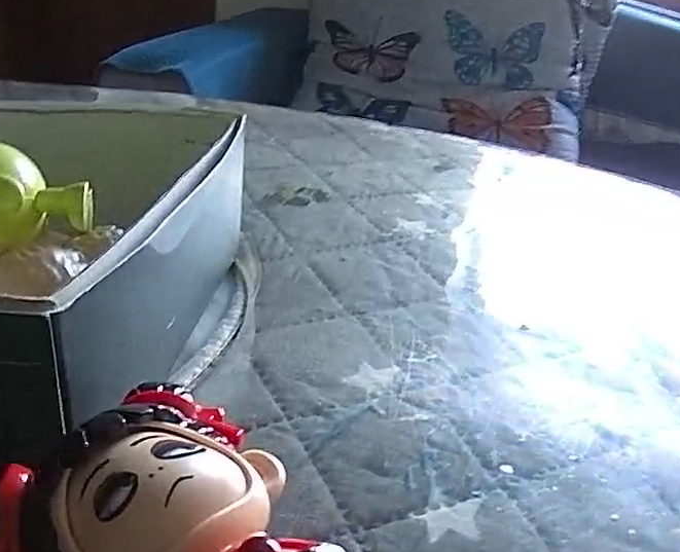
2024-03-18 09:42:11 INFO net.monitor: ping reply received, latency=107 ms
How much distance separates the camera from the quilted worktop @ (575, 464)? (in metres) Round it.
0.25 metres.
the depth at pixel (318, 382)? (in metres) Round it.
0.28 metres.
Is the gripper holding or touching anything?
No gripper is visible
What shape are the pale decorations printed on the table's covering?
They are shaped like stars.
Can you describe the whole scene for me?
A table with a quilted-looking grey covering fills most of the view, with bright light glaring off its right side. An open box with a lime green object inside sits on the left, and a toy figure with a painted face lies in front of it. Behind the table there is a cushion with butterflies on it and something blue beside it.
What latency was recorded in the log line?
107 ms
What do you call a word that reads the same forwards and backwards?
A palindrome
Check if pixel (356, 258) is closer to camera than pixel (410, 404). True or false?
False.
